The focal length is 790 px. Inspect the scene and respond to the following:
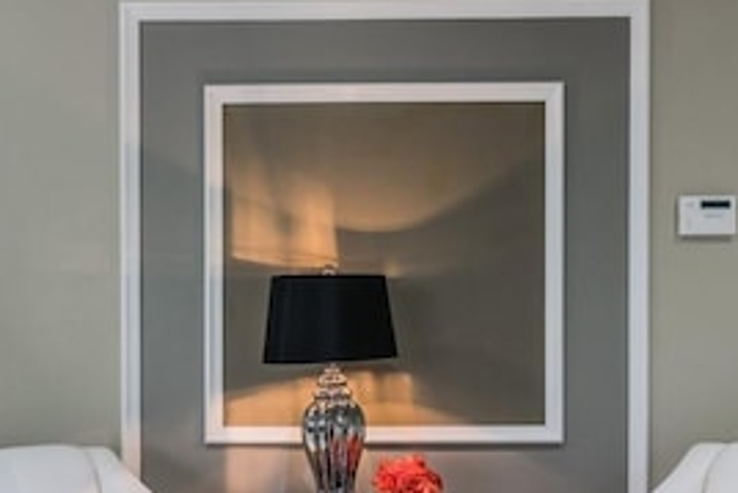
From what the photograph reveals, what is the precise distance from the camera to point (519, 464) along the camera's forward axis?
2.55m

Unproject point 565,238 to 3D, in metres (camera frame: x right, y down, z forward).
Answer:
(0.65, -0.01, 2.65)

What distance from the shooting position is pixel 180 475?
257 cm

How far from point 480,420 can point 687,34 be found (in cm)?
144

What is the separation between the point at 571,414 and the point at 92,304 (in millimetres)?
1642

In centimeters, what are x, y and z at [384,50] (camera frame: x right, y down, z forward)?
(5, -62, 276)

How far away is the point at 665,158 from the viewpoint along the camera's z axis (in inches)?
106

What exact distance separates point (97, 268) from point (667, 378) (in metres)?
1.94

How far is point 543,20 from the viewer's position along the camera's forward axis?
276 centimetres

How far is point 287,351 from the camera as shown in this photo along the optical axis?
2.19m

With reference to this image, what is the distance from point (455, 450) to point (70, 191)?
1554 millimetres

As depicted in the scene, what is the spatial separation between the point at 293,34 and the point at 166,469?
1511mm

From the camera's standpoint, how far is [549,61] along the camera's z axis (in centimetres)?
274

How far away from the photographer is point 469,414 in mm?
2578

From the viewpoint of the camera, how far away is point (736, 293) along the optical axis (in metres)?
2.64

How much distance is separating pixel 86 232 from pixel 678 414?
2.07 meters

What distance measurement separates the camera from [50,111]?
276cm

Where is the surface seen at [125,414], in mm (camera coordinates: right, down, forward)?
(-815, 569, 2589)
